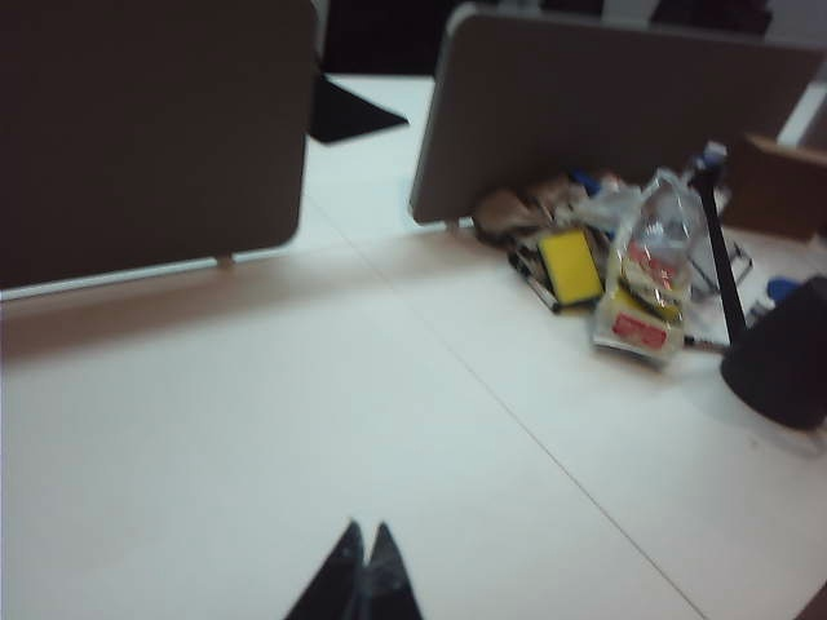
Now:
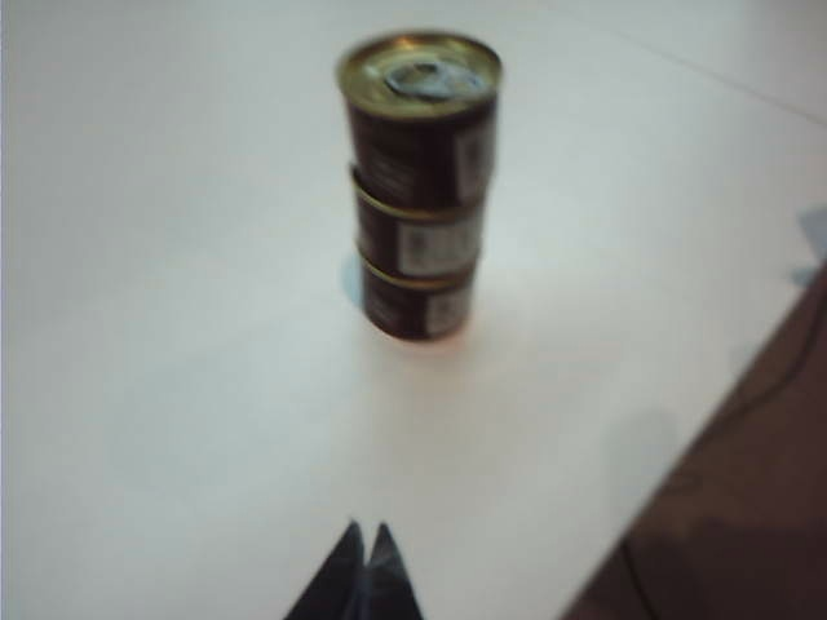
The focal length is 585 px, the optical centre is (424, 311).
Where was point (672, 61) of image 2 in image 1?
[605, 519]
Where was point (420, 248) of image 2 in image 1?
out of view
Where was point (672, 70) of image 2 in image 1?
[603, 530]
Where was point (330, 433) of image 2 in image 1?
out of view
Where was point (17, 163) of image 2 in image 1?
[136, 545]
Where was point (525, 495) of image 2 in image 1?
out of view
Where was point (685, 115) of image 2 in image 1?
[600, 585]
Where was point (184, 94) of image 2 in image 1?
[258, 491]
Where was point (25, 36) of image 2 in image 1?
[160, 400]
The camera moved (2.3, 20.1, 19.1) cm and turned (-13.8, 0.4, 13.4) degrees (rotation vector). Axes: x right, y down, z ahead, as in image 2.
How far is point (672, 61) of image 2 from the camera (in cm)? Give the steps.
Same point in image 1: (605, 519)
Lens distortion: small
With the camera's turn undone = (605, 519) rotated by (13.8, -0.4, -13.4) degrees = (618, 327)
Shift in y = 327 - 61 = 266 px
Pixels from centre = 327 - 311 = 16 px
Depth = (focal length × move down - pixels from centre × move ahead) / shift = (585 × 20.1 - 16 × 19.1) / 266 = (11758.5 - 305.6) / 266 = 11452.9 / 266 = 43.1 cm
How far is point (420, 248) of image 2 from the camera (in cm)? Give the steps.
Same point in image 1: out of view, so can't triangulate
Depth ≈ 21.7 cm
